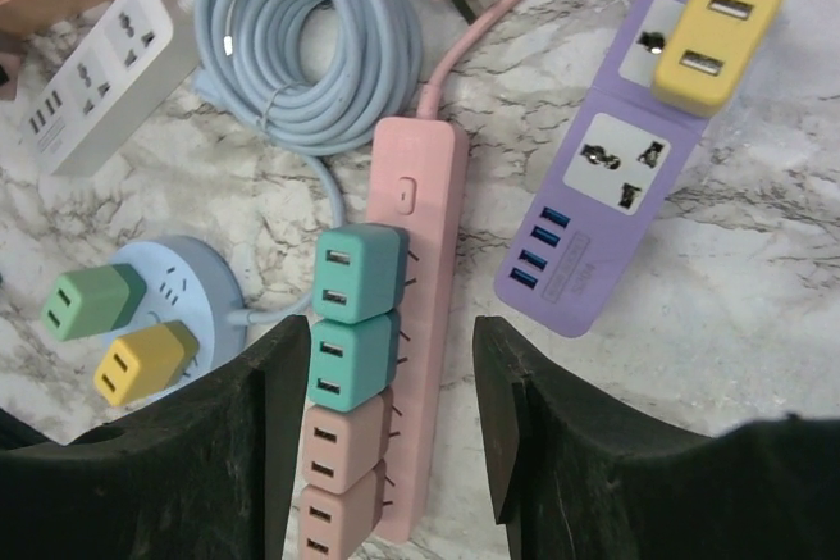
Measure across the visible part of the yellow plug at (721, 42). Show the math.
Physical size ~ 2.5 cm
Edges: (679, 20), (750, 58)
Size in the image = sqrt((750 - 679)**2 + (58 - 20)**2) = 81 px
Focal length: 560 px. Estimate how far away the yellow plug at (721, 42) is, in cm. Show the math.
Depth = focal length * physical size / size in the image = 560 * 2.5 / 81 = 17.3 cm
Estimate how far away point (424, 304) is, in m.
0.280
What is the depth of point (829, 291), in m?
0.234
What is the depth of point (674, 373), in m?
0.263
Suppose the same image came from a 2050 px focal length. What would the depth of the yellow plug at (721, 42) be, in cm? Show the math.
Depth = focal length * physical size / size in the image = 2050 * 2.5 / 81 = 63.3 cm
